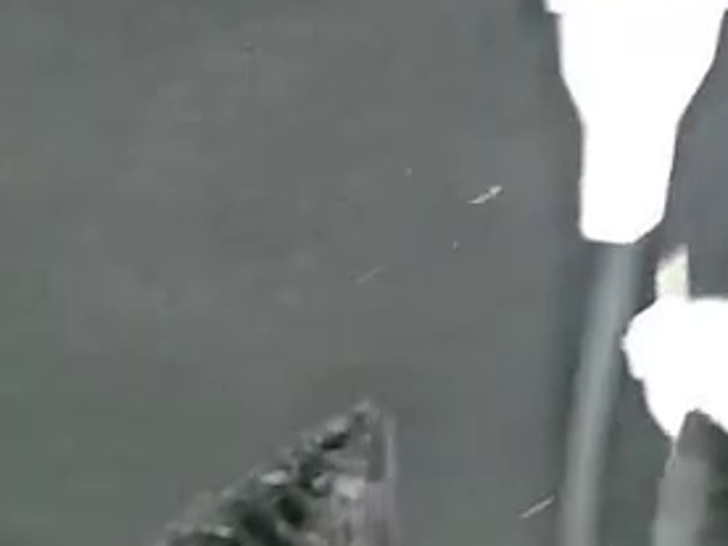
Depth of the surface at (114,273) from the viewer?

In this image, the depth of the surface at (114,273) is roughly 20.4 centimetres.

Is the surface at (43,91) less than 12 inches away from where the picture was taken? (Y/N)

Y

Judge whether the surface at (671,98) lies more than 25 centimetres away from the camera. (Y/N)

N

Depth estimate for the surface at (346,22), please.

The surface at (346,22) appears at a camera distance of 18.1 centimetres.

